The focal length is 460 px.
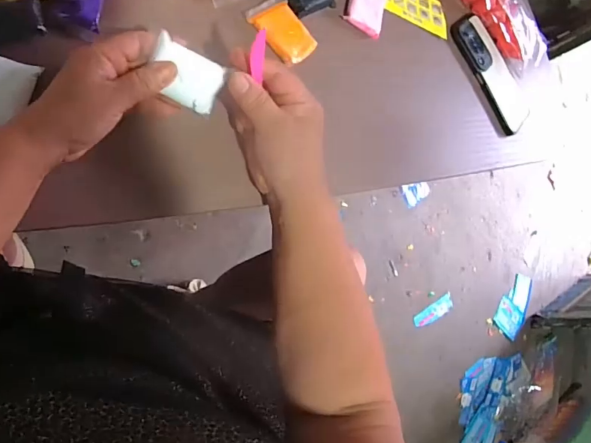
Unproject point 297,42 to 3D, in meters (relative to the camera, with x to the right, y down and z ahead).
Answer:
(0.008, -0.175, 0.434)

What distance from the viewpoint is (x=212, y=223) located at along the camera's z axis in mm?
1058

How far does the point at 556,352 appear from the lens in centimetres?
163.7

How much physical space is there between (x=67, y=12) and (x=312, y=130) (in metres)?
0.237

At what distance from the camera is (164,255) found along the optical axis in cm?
100.5

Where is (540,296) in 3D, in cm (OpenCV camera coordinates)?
(99.9, 31.3, 164.2)

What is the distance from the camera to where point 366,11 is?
488 millimetres

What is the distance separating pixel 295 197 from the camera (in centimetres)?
37.2

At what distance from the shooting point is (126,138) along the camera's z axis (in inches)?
15.50

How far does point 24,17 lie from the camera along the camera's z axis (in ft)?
1.038

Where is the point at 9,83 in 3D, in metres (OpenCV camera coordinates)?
(-0.226, -0.110, 0.306)

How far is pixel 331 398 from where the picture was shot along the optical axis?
1.168 ft

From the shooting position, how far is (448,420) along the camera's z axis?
4.648ft
